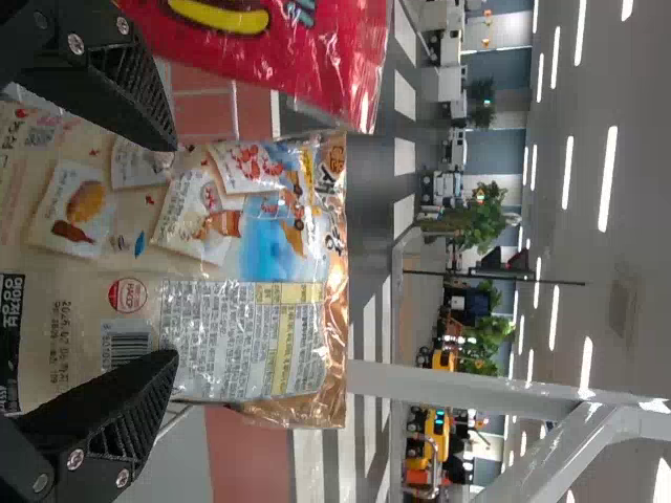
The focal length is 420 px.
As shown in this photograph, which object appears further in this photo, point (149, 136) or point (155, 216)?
point (155, 216)

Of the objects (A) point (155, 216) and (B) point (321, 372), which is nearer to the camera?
(A) point (155, 216)

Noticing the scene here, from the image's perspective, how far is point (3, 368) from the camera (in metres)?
0.165

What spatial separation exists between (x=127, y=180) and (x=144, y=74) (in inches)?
2.48

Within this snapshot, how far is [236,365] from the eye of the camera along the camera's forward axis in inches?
7.42

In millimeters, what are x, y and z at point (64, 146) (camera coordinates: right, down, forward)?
(-123, -46, 183)

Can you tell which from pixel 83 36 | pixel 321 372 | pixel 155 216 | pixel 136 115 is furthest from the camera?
pixel 321 372

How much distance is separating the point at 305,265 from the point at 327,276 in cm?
1.6

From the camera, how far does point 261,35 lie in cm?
18.1

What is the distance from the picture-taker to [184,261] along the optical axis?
0.180 meters

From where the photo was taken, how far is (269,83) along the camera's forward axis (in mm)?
192

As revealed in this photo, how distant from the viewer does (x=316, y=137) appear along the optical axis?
0.227 metres

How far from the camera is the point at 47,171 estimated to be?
17.9cm

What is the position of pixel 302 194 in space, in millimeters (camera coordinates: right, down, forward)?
(-20, -29, 215)

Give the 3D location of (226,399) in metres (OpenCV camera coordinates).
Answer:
(-0.053, 0.071, 0.192)

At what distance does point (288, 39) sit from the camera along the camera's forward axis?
18.4 cm

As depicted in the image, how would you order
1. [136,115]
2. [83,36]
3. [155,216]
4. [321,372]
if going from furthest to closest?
[321,372] → [155,216] → [136,115] → [83,36]

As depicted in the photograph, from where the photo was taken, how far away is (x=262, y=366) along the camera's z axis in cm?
19.4

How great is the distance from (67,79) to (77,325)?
0.338 ft

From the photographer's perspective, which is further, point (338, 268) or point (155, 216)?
point (338, 268)

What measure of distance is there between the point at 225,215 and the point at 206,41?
0.077 metres

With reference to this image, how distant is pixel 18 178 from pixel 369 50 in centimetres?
17.2
